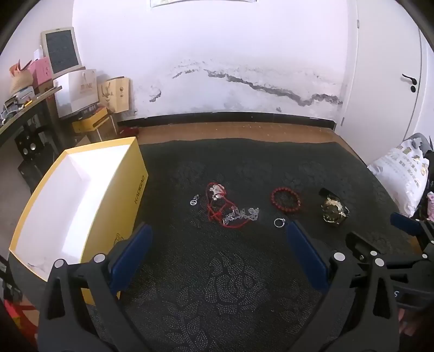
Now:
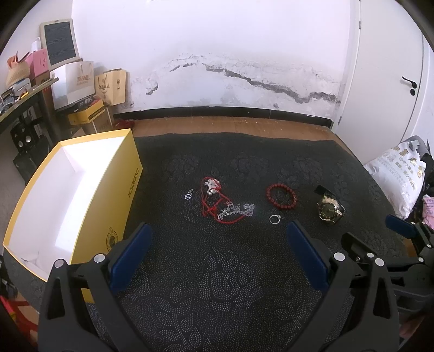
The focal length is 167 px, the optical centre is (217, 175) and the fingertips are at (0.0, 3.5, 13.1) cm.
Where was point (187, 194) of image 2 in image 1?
[193, 200]
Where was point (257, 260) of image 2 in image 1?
[262, 263]
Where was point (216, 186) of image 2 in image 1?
[220, 191]
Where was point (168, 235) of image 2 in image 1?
[175, 241]
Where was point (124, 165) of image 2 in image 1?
[130, 172]
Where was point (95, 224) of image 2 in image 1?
[102, 231]
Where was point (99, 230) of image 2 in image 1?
[106, 236]
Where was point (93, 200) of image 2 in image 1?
[100, 208]
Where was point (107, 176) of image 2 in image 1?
[113, 183]
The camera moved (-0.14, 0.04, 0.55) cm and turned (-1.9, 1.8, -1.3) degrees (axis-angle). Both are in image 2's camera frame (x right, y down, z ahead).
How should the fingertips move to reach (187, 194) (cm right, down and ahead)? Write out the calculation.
Same point in image 1: (193, 200)
Lens distortion: small
Without the rotation = (193, 200) rotated by (1.9, -1.8, 1.3) degrees = (187, 194)
Parallax in x = 187 - 187 = 0 px, too small to triangulate
Estimated depth ~ 32.0 cm
Right of the camera = (x - centre x) * depth / focal length = (187 - 217) * 32.0 / 167 = -5.7 cm
Down from the camera = (y - centre y) * depth / focal length = (194 - 175) * 32.0 / 167 = 3.6 cm
From the fingertips = (right, down, depth) - fingertips = (-5.7, 3.6, 32.0) - (0.0, 3.5, 13.1) = (-5.7, 0.1, 18.9) cm
Between the fingers? no
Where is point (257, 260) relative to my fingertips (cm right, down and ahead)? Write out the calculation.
Same point in image 1: (262, 263)
Lens distortion: too large to triangulate
Estimated depth ~ 22.9 cm
Right of the camera ~ 6.1 cm
Down from the camera ~ 13.1 cm
From the fingertips = (right, down, depth) - fingertips = (6.1, 13.1, 22.9) - (0.0, 3.5, 13.1) = (6.1, 9.6, 9.8) cm
Between the fingers? no
